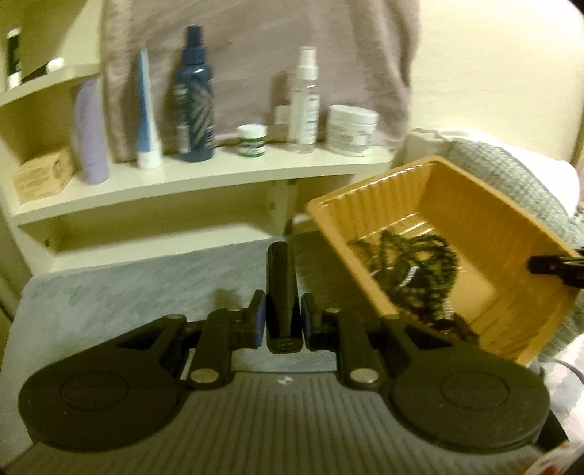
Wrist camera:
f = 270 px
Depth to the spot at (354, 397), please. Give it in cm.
5.1 centimetres.

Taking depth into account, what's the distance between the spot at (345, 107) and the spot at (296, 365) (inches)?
It's about 12.2 inches.

